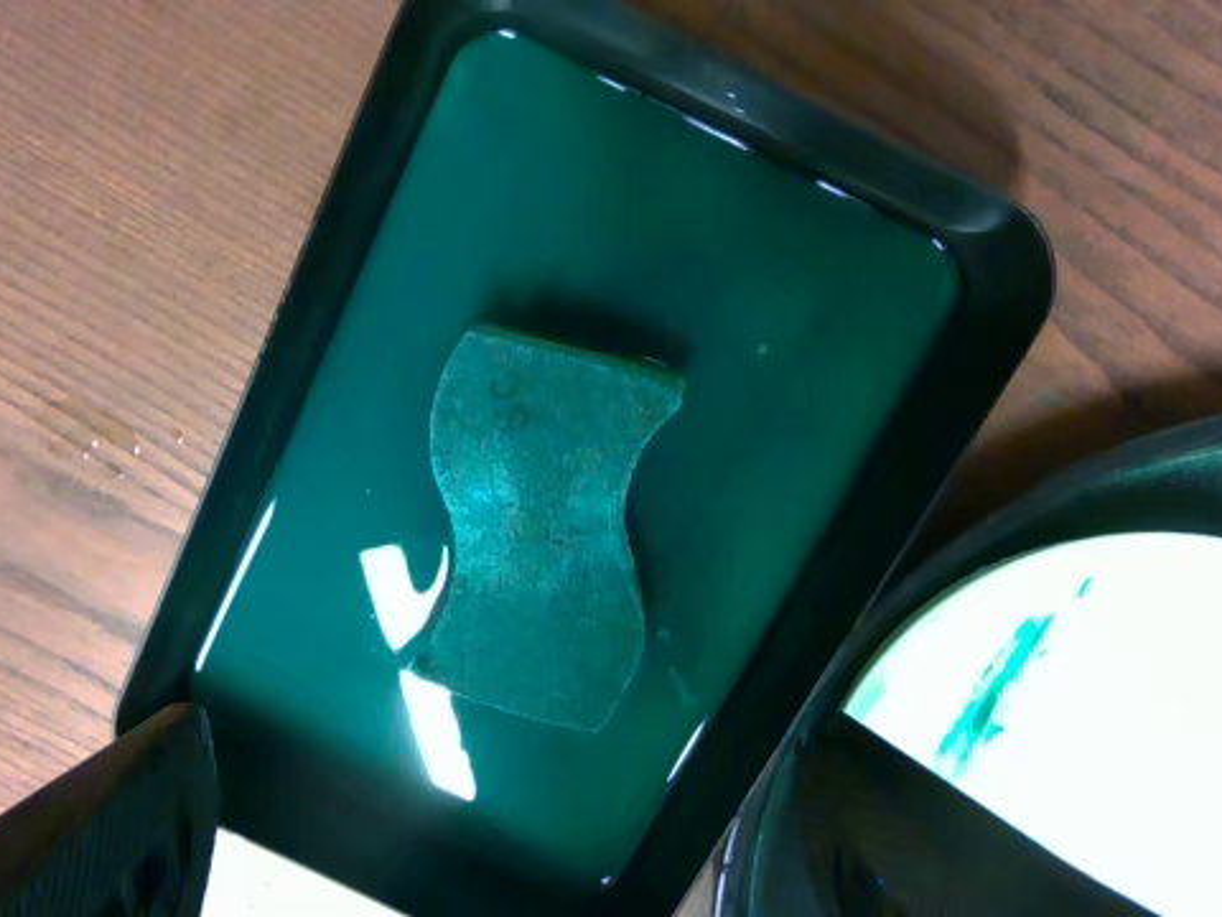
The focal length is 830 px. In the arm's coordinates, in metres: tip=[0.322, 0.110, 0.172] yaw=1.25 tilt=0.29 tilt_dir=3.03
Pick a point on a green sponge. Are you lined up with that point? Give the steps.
Green sponge: at (546, 408)
Spot straight below the gripper: (534, 482)
Gap right in the image ≈ 0.004 m
Gap up in the image ≈ 0.023 m
Image right, in the arm's axes = (cos(yaw), sin(yaw)) = (cos(1.25), sin(1.25)) = (0.315, 0.949)
Image up, in the arm's axes = (-sin(yaw), cos(yaw)) = (-0.949, 0.315)
Move = gap right · image right + gap up · image up = 0.004 · (0.315, 0.949) + 0.023 · (-0.949, 0.315) = (-0.021, 0.011) m
New position = tip + move = (0.322, 0.110) + (-0.021, 0.011) = (0.301, 0.121) m
Distance to move = √((-0.021)² + 0.011²) = 0.024 m
Lined up (within 0.02 m)? 0.024 ≥ 0.02, so no
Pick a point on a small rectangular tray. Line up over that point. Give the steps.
Small rectangular tray: at (314, 813)
Spot straight below the gripper: (534, 482)
Gap right in the image ≈ -0.075 m
Gap up in the image ≈ -0.122 m
Image right, in the arm's axes = (cos(yaw), sin(yaw)) = (cos(1.25), sin(1.25)) = (0.315, 0.949)
Image up, in the arm's axes = (-sin(yaw), cos(yaw)) = (-0.949, 0.315)
Move = gap right · image right + gap up · image up = -0.075 · (0.315, 0.949) + (-0.122) · (-0.949, 0.315) = (0.092, -0.110) m
New position = tip + move = (0.322, 0.110) + (0.092, -0.110) = (0.414, 0.000) m
Distance to move = √(0.092² + (-0.110)²) = 0.143 m
Lined up to begin with (within 0.02 m)? 0.143 ≥ 0.02, so no
